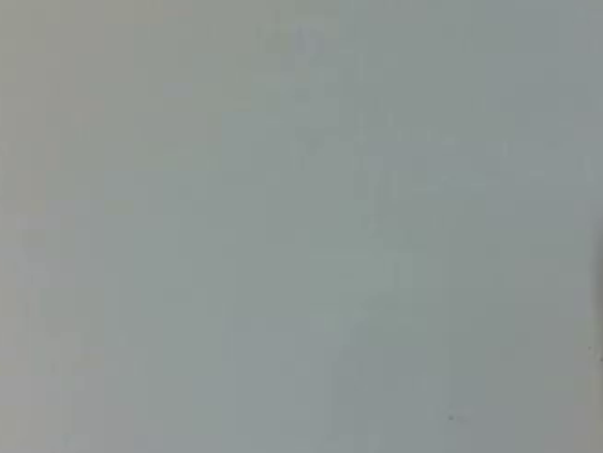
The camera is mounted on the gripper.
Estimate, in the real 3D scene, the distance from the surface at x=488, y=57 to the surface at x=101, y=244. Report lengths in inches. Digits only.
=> 9.3
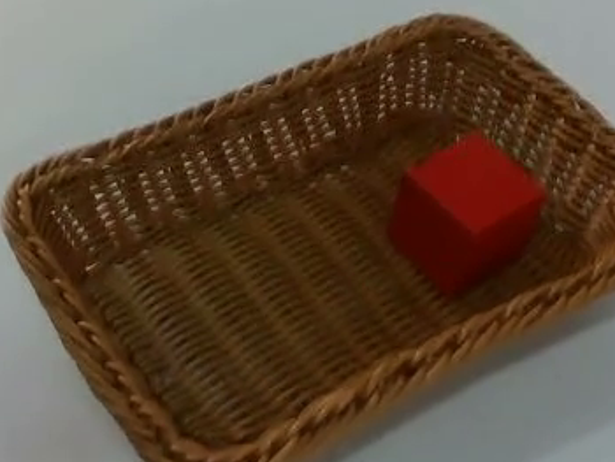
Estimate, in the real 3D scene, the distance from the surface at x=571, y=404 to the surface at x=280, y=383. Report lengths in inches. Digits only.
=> 5.5
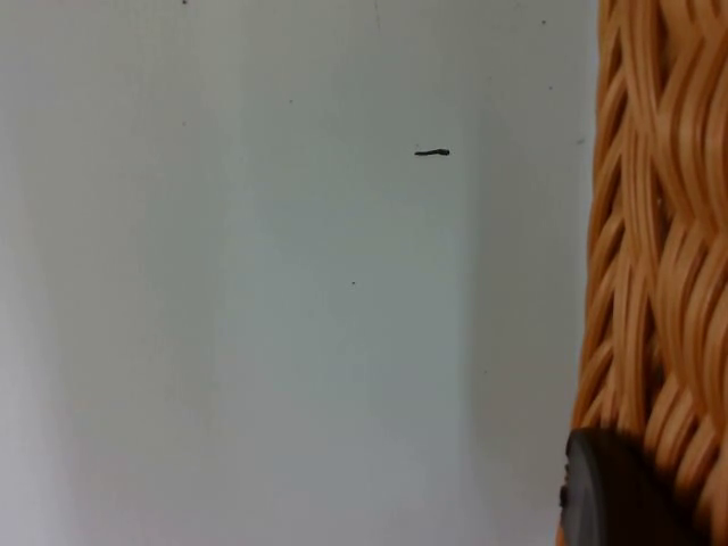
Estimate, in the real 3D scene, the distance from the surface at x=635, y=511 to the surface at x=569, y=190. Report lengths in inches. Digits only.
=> 7.8
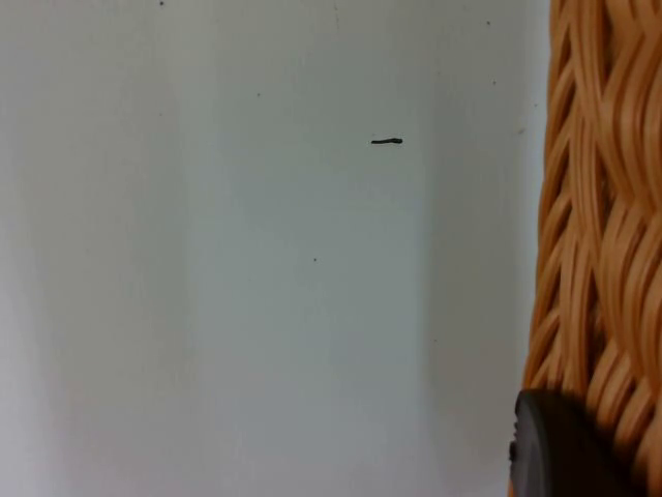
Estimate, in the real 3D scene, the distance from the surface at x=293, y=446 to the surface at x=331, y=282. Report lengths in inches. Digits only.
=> 2.9
